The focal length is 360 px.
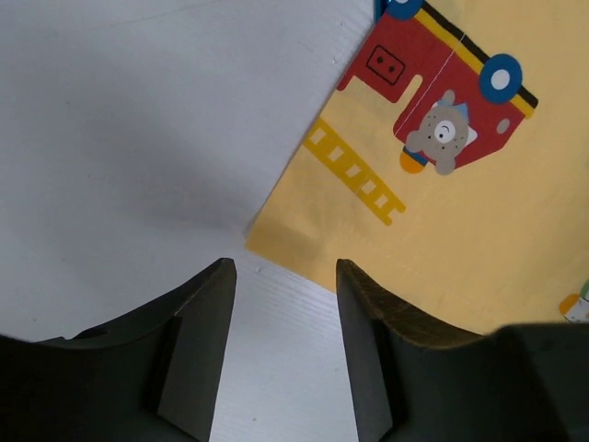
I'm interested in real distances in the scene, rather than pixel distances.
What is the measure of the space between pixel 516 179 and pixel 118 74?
174 mm

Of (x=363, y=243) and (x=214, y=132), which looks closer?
(x=214, y=132)

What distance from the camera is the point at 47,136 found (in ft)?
0.475

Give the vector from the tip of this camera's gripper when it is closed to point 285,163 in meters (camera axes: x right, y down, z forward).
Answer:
(0.001, -0.043, 0.004)

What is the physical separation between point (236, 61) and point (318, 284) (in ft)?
0.346

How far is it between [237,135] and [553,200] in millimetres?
147

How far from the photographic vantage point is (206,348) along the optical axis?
0.105 metres

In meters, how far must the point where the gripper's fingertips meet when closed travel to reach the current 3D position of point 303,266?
0.024

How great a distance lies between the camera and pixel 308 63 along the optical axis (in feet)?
0.461

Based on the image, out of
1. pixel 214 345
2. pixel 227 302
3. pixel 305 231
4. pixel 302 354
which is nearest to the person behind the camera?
pixel 214 345

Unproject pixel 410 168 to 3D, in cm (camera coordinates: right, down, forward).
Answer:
(5.0, -2.5, 15.7)

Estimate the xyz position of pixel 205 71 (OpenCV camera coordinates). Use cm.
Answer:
(-3.6, -6.0, 13.9)

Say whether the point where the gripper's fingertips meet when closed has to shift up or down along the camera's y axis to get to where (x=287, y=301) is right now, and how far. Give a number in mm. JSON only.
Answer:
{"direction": "down", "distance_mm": 21}

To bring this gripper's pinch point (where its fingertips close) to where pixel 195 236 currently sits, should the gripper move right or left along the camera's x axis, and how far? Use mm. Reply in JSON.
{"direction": "left", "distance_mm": 40}

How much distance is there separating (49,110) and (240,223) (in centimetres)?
8.8

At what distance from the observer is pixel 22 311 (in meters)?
0.173

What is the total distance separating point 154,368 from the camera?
0.222 feet

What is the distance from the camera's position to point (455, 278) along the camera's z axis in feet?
0.587

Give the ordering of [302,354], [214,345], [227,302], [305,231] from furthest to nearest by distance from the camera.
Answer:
[302,354], [305,231], [227,302], [214,345]

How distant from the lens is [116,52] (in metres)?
0.135

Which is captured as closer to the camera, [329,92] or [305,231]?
[329,92]

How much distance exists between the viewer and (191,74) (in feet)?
0.458

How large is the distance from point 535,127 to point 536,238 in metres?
0.054

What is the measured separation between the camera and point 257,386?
19.7cm

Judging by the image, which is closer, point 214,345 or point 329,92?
point 214,345

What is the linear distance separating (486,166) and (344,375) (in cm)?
12.9

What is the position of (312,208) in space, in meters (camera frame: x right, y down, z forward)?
(0.007, -0.008, 0.162)
